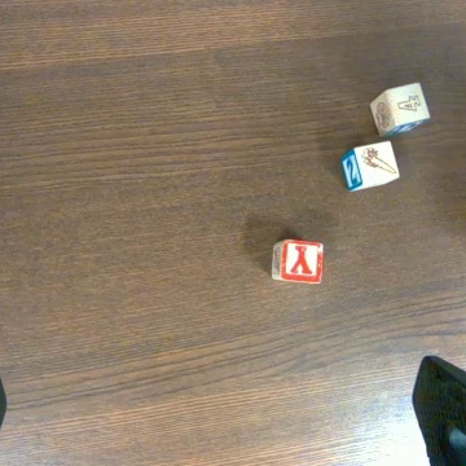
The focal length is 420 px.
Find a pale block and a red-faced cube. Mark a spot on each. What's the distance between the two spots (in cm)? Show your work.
Pale block: at (368, 162), depth ≈ 32.4 cm
Red-faced cube: at (298, 254), depth ≈ 31.3 cm
Difference across the image ≈ 9.0 cm
Depth difference = 32.4 - 31.3 = 1.1 cm
Straight-line distance = √(difference across the image² + depth difference²) = √(9.0² + 1.1²) = 9.1 cm
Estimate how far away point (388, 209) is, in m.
0.354
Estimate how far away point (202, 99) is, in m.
0.351
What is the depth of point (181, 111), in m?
0.349
